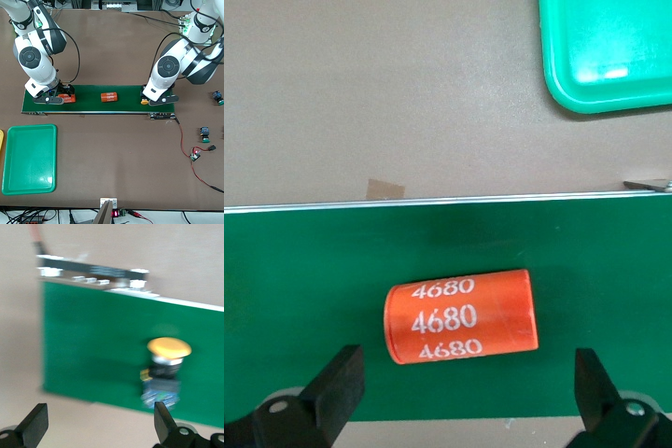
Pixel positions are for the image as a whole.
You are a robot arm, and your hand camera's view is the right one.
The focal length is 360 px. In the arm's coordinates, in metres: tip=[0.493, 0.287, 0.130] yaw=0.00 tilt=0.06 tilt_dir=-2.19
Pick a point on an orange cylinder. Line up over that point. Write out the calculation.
Orange cylinder: pixel (462, 315)
Spot straight below the gripper: (478, 328)
Gap right in the picture ~ -0.009 m
Gap up in the picture ~ 0.006 m
Picture right, in the arm's axes = (cos(yaw), sin(yaw)) = (cos(0.00), sin(0.00)) = (1.000, 0.000)
Picture up, in the arm's axes = (-sin(yaw), cos(yaw)) = (0.000, 1.000)
Move = gap right * picture right + gap up * picture up = -0.009 * (1.000, 0.000) + 0.006 * (0.000, 1.000) = (-0.009, 0.006) m
New position = tip + move = (0.493, 0.287) + (-0.009, 0.006) = (0.484, 0.293) m
Distance to move = sqrt((-0.009)**2 + 0.006**2) = 0.011 m
Lined up already (within 0.02 m)? 0.011 < 0.02, so yes
